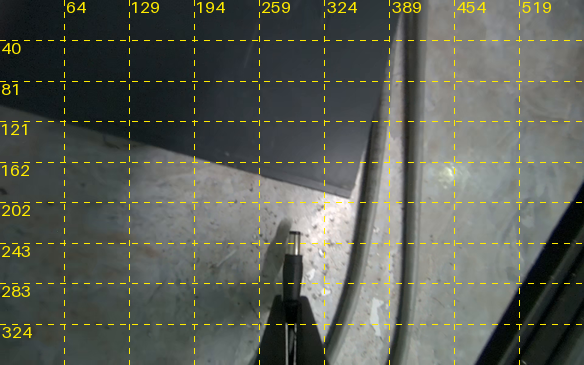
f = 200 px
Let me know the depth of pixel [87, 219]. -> 0.083 m.
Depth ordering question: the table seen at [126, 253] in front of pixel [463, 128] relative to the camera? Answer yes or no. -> Yes
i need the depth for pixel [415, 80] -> Close to 0.101 m.
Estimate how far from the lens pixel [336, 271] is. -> About 0.107 m.
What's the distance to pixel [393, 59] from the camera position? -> Its depth is about 0.098 m.
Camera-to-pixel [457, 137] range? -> Estimated at 0.111 m.
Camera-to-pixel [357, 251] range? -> Its depth is about 0.104 m.
